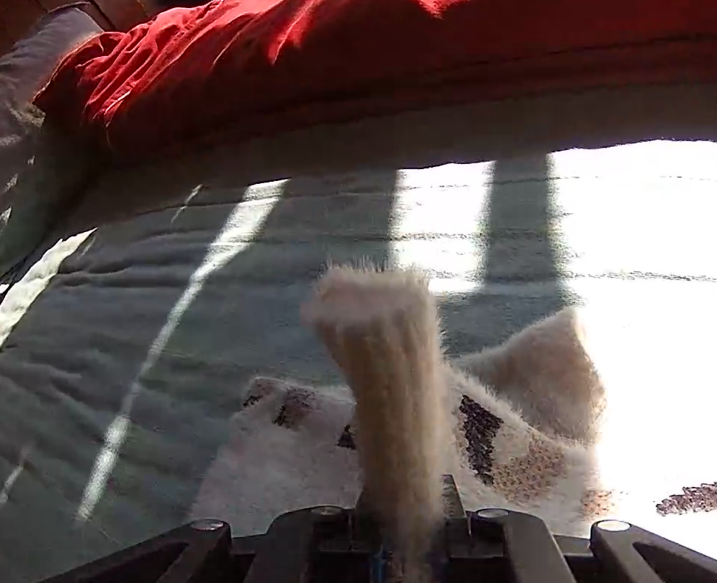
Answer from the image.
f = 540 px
Q1. The spot at pixel column 153, row 38 is further than the spot at pixel column 496, row 575 by how much? A rough figure will do. Write numbers in words.
A1. Thirty-six inches.

Q2. How far away from the viewer does the bedspread seen at column 652, row 223 sit? A rough figure will do. Write numbers in words.
A2. Thirteen inches.

Q3. Find the distance between the bedspread seen at column 652, row 223 and the spot at pixel column 496, row 575. A rough figure will do. Write numbers in words.
A3. Twelve inches.

Q4. Work out how far the spot at pixel column 536, row 386 is from the camera's viewpoint. A rough figure will do. Write numbers in words.
A4. Ten inches.

Q5. Please tell me the depth of the spot at pixel column 213, row 485 as seen from the camera. A rough figure will do. Write numbers in words.
A5. Eleven inches.

Q6. Guess how far the spot at pixel column 125, row 206 is from the lens. A rough figure will do. Write numbers in words.
A6. Thirty-one inches.

Q7. Distance of the spot at pixel column 436, row 107 from the lens? A rough figure will do. Write numbers in words.
A7. Twenty-two inches.

